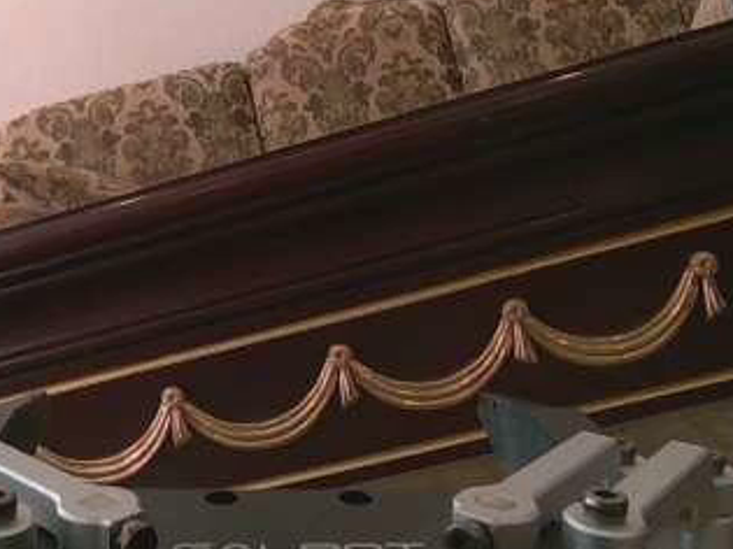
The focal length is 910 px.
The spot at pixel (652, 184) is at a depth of 0.554 metres.
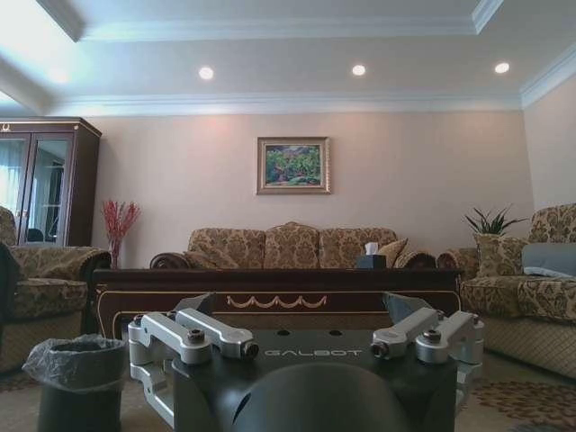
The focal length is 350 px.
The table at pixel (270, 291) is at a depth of 1.610 metres.
